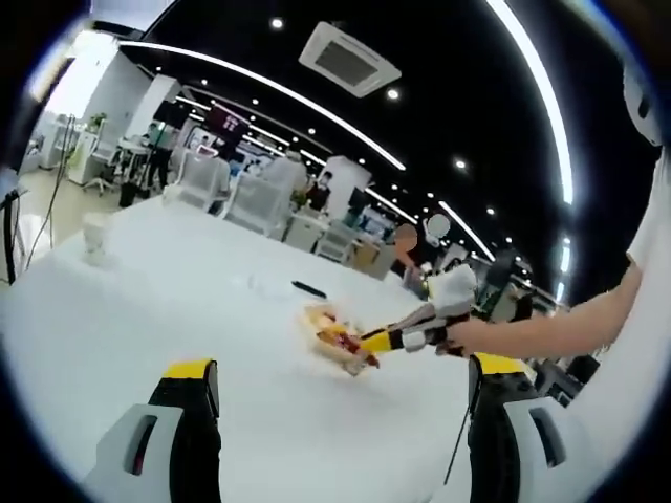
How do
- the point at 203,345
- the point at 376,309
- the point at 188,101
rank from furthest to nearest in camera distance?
1. the point at 188,101
2. the point at 376,309
3. the point at 203,345

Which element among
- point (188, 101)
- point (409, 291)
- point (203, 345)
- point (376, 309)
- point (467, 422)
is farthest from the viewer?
point (188, 101)

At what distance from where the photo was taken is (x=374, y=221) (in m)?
5.269

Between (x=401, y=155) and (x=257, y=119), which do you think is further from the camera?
(x=257, y=119)

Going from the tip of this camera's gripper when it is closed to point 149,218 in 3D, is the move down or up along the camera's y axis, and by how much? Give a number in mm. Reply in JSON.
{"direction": "up", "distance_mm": 175}

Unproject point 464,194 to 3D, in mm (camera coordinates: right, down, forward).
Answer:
(2745, -1365, 4170)

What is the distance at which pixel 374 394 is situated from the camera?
0.357m

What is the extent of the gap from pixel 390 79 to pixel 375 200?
11.806 feet

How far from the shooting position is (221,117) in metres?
1.976

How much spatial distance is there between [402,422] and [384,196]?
527.9 cm

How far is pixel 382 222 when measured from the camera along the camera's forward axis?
17.248 ft

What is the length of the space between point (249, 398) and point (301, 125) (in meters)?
5.729

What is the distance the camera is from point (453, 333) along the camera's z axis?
27.7cm

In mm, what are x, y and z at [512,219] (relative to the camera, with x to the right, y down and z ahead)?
(3797, -821, 3752)

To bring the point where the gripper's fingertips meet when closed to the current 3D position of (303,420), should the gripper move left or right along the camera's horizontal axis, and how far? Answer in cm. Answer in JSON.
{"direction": "left", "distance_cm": 4.6}

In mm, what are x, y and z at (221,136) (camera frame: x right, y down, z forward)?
(-1410, -1441, 2113)

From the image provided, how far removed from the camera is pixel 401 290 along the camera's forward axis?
1478 mm

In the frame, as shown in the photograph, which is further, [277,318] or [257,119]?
[257,119]

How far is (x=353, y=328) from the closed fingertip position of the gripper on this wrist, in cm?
43.9

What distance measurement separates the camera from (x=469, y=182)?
12.278ft

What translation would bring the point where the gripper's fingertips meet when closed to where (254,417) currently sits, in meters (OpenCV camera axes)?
(-0.103, 0.148, 0.083)

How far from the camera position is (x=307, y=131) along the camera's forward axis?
192.77 inches

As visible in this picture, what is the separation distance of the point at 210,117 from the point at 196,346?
8.844 ft

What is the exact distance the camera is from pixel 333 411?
28.0 centimetres

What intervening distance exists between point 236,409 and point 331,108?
417.0 centimetres

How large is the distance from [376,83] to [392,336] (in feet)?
8.173

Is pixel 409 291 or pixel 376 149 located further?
pixel 376 149
